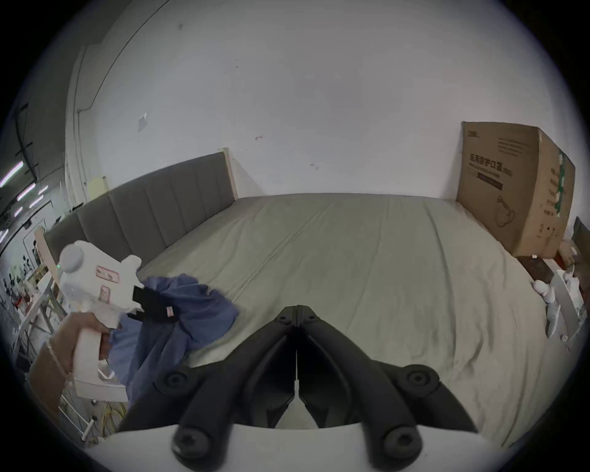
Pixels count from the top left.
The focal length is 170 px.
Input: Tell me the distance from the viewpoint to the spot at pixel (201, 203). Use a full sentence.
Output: Along the camera's viewing axis, the spot at pixel (201, 203) is 88.8 cm out.
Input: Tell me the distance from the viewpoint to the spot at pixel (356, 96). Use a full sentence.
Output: Along the camera's viewing axis, the spot at pixel (356, 96) is 69.4 cm out.
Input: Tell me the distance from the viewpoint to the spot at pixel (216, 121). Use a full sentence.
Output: Along the camera's viewing axis, the spot at pixel (216, 121) is 97.1 cm out.
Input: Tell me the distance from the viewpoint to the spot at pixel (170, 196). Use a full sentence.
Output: Along the camera's viewing axis, the spot at pixel (170, 196) is 68.5 cm out.
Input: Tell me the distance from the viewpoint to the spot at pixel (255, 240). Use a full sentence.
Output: Along the camera's viewing axis, the spot at pixel (255, 240) is 62.1 cm out.
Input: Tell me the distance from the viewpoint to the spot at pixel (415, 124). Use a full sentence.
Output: Along the camera's viewing axis, the spot at pixel (415, 124) is 66.4 cm out.
